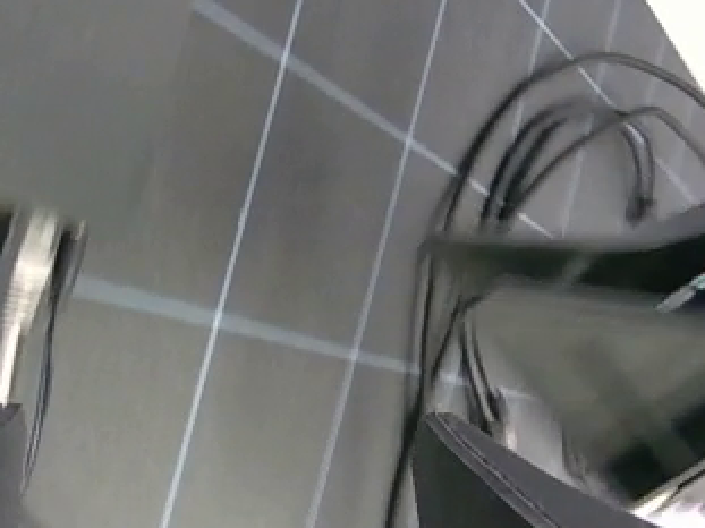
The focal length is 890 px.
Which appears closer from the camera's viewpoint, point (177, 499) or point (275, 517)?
point (177, 499)

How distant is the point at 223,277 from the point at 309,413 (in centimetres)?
9.6

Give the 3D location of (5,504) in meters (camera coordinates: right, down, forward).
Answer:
(-0.054, 0.037, 0.130)

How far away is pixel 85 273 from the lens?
29.1 cm

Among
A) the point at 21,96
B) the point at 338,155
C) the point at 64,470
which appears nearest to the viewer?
the point at 21,96

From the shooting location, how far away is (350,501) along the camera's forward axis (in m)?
0.454

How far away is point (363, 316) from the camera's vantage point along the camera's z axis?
1.434 ft

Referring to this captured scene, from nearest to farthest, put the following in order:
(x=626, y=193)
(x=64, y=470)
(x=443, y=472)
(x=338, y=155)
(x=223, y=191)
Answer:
(x=443, y=472)
(x=64, y=470)
(x=223, y=191)
(x=338, y=155)
(x=626, y=193)

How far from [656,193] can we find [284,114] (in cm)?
49.7

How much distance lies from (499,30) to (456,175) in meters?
0.085

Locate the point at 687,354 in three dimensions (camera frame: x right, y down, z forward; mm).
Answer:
(94, 26, 265)

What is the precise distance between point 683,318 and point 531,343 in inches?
1.73

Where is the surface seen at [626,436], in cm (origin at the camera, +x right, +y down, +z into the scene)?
(8.1, 5.2, 27.4)

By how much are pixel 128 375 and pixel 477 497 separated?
0.222 metres

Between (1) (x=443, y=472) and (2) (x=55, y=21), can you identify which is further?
(2) (x=55, y=21)

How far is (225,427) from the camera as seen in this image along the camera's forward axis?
36.4 centimetres

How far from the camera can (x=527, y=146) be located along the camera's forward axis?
55.7cm

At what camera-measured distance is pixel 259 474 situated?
0.388 m

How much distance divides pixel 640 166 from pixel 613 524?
2.201 feet

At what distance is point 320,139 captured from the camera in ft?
1.274

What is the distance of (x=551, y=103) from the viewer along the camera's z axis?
576 mm

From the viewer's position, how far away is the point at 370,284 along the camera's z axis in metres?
0.439

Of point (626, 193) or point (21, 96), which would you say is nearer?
point (21, 96)
